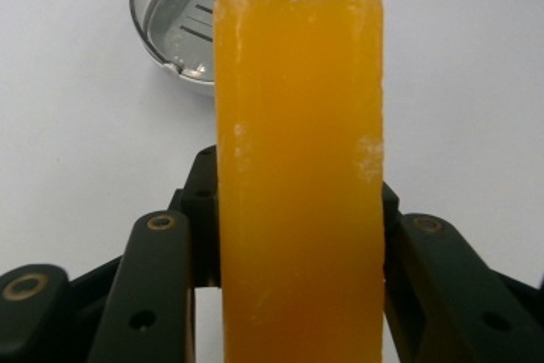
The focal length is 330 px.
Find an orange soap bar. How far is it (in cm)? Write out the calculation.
Location: (300, 46)
Opposite edges: (218, 181), (381, 180)
Span in pixels = √((381 - 218)² + (181 - 180)²) = 163 px
True span ≈ 3.6 cm
Depth = focal length · true span / span in pixels = 330 · 3.6 / 163 = 7.3 cm
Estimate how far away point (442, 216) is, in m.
0.209
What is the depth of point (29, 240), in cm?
20.6
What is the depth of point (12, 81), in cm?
22.1
